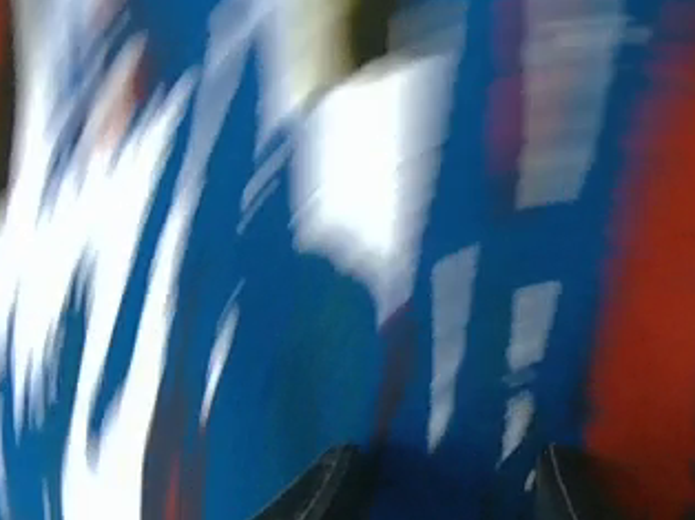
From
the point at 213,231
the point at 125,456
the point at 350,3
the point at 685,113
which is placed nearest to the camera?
the point at 685,113

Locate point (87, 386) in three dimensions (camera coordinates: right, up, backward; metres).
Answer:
(-0.060, -0.030, -0.212)

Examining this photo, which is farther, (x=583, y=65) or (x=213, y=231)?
(x=213, y=231)

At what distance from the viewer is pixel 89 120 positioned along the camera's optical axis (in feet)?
0.623

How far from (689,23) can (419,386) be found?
2.72 inches

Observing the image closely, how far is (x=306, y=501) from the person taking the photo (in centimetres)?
11.7

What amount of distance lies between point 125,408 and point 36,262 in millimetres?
40

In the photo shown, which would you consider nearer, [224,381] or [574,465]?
[574,465]

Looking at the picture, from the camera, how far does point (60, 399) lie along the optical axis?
8.70 inches

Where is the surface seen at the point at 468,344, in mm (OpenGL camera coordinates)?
(19, -13, -135)

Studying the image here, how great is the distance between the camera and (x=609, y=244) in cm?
11.9

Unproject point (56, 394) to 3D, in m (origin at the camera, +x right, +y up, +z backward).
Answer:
(-0.070, -0.033, -0.221)

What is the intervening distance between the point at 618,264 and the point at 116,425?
13.3 cm

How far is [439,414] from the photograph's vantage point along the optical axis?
0.141 meters

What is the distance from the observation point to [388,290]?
143 millimetres

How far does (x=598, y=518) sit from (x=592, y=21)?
66 mm

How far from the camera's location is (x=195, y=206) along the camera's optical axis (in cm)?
17.0

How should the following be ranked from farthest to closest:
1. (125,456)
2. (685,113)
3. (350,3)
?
(125,456) → (350,3) → (685,113)

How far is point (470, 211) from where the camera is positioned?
5.18 inches

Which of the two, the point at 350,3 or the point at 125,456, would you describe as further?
the point at 125,456

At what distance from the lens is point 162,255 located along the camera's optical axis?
181 mm

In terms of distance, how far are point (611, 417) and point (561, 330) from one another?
0.015 meters

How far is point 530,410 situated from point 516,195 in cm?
3.3
